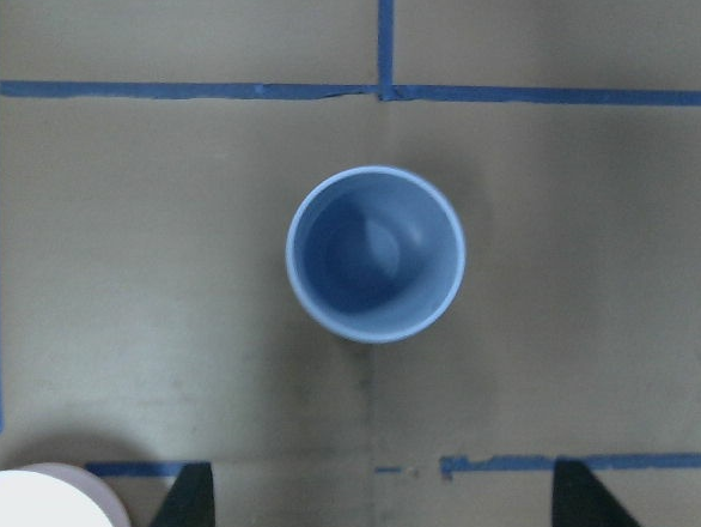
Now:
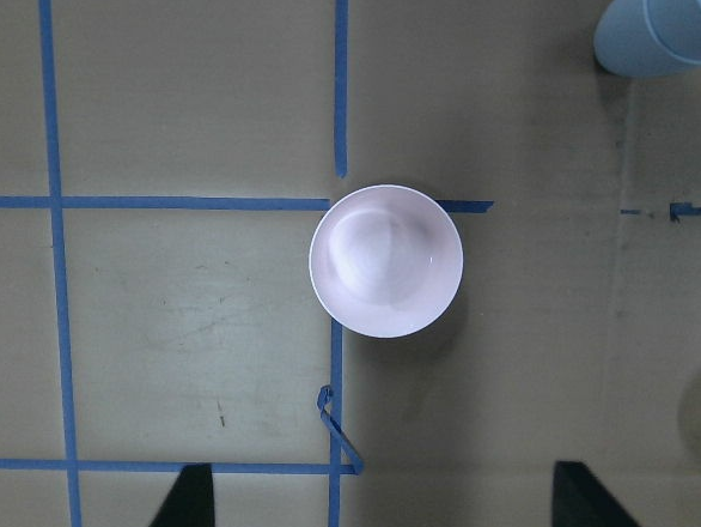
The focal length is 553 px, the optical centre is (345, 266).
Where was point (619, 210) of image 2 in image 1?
[373, 468]
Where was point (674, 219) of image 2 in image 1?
[446, 478]
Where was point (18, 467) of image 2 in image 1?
out of view
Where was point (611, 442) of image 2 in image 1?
out of view
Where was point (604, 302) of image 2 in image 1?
out of view
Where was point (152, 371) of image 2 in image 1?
out of view
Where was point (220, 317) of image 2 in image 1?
out of view
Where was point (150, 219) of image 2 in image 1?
out of view
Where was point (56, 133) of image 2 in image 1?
out of view
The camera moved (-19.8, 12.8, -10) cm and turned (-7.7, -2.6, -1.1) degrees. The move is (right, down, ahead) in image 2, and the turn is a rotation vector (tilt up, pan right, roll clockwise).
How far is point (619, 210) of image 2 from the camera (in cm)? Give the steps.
Match in image 1: (373, 468)
Lens distortion: small
Corrected for the turn = (373, 468) rotated by (7.7, 2.6, 1.1) degrees = (394, 388)
Parallax in x = 394 - 619 = -225 px
Pixels from centre = 394 - 345 = 49 px
Depth = (focal length * move right - pixels from centre * move ahead) / parallax = (553 * (-19.8) - 49 * (-10)) / (-225) = (-10949.4 - (-490)) / (-225) = -10459.4 / (-225) = 46.5 cm
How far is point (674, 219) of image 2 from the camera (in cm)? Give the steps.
Match in image 1: (446, 478)
Lens distortion: small
Corrected for the turn = (446, 478) rotated by (7.7, 2.6, 1.1) degrees = (464, 400)
Parallax in x = 464 - 674 = -210 px
Pixels from centre = 464 - 345 = 119 px
Depth = (focal length * move right - pixels from centre * move ahead) / parallax = (553 * (-19.8) - 119 * (-10)) / (-210) = (-10949.4 - (-1190)) / (-210) = -9759.4 / (-210) = 46.5 cm
